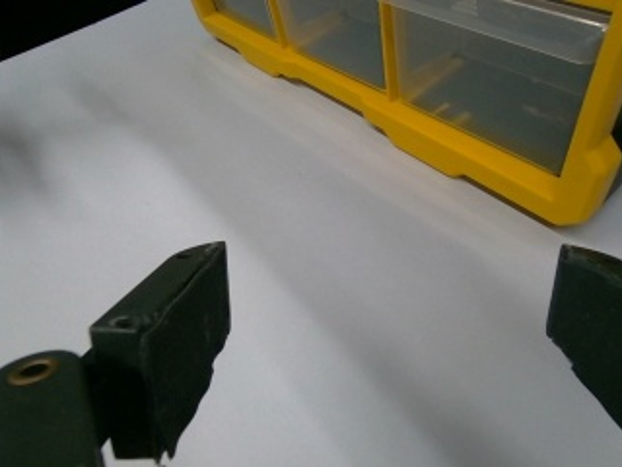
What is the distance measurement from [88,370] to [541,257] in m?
0.198

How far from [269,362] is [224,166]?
154 millimetres

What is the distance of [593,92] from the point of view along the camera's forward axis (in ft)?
0.495

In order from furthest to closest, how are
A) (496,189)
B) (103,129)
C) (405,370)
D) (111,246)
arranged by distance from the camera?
(103,129) > (111,246) > (496,189) > (405,370)

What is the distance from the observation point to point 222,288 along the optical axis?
96 millimetres

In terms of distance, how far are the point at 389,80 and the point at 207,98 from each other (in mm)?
177

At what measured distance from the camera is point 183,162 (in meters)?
0.316

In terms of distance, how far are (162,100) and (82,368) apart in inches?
14.03

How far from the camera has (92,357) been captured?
2.69 inches

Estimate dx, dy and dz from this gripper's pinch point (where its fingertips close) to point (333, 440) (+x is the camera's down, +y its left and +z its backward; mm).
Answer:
(78, 9, -61)

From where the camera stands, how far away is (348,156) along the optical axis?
10.99 inches

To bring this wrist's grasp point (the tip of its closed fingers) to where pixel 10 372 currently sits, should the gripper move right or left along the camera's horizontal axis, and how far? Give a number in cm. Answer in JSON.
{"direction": "left", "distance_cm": 6.2}

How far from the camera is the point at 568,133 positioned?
177 millimetres

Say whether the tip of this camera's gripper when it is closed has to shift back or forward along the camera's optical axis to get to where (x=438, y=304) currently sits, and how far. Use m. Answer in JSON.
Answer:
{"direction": "forward", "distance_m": 0.086}

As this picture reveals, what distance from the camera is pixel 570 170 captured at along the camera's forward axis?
6.95 inches

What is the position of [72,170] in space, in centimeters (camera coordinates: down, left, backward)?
(-4.9, 18.2, -34.1)

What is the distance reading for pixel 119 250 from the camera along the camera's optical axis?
0.273 m

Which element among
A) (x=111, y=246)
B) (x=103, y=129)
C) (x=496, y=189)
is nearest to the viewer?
(x=496, y=189)

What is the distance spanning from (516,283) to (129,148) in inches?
11.67

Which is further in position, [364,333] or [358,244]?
[358,244]

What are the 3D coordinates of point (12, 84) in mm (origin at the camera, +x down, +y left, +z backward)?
(-153, 305, -460)

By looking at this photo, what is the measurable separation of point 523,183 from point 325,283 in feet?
0.368

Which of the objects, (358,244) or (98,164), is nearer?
(358,244)

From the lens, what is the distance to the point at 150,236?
0.274 metres

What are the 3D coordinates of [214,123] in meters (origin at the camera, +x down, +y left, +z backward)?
(-0.087, 0.075, -0.340)

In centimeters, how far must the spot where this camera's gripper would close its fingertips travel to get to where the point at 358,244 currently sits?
12.1

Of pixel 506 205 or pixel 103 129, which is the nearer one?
pixel 506 205
